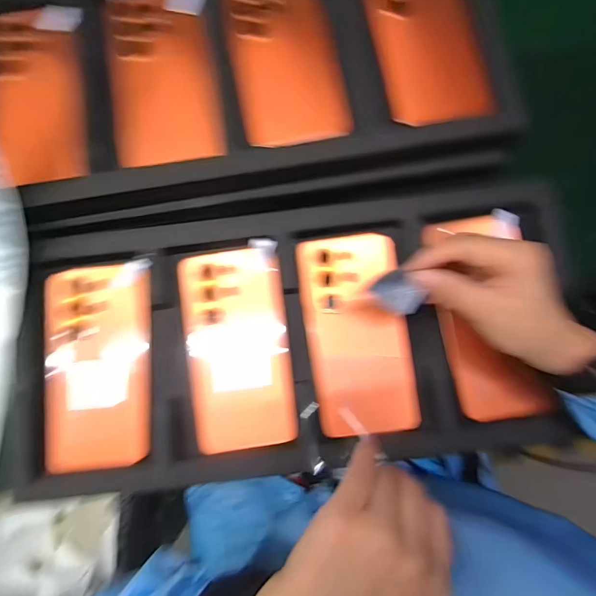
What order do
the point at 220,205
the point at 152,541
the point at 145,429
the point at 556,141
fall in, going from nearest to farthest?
the point at 145,429 → the point at 220,205 → the point at 152,541 → the point at 556,141

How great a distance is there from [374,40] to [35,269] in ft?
1.152

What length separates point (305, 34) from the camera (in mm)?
330

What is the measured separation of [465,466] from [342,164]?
352 mm

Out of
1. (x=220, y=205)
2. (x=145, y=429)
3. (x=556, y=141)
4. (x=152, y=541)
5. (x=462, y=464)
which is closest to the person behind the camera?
(x=145, y=429)

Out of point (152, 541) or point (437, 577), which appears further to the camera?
point (152, 541)

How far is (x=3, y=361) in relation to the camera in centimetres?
32.3

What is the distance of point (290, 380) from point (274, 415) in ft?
0.104

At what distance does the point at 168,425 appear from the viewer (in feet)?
1.023

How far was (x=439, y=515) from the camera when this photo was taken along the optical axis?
0.213 m

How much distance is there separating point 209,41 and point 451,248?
27.2 cm

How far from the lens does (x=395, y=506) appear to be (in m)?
0.202

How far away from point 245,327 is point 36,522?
537mm

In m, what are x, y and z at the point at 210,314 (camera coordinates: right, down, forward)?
(-0.077, 0.015, 0.332)

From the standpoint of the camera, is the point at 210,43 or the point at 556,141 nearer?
the point at 210,43

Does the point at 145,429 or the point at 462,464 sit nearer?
the point at 145,429

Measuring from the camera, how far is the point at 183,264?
1.100 ft

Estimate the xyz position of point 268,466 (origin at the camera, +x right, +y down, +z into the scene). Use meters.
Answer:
(-0.025, 0.141, 0.311)

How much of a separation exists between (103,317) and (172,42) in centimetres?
24.8

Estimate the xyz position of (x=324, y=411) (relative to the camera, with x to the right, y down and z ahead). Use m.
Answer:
(0.022, 0.095, 0.312)

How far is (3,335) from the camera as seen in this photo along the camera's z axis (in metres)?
0.320

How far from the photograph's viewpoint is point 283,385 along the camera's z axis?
31.9cm

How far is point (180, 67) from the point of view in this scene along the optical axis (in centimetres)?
32.1
